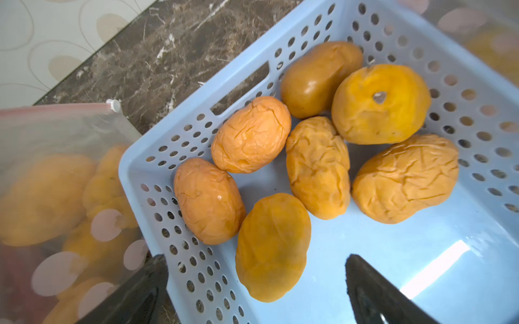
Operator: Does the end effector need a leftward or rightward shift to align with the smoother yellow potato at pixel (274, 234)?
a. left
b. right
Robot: b.
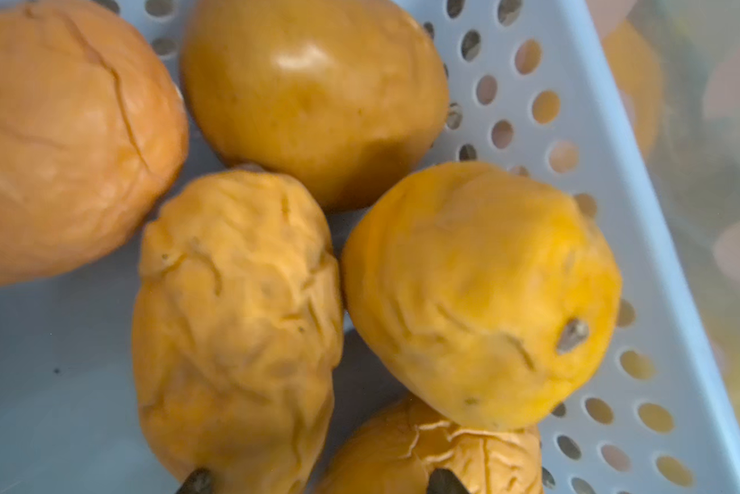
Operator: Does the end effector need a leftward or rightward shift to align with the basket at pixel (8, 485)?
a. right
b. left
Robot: b.
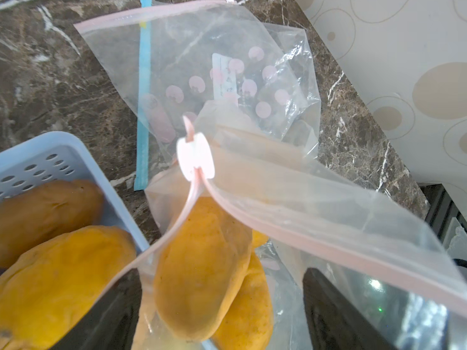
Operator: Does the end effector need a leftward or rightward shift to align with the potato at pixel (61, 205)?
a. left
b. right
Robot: a.
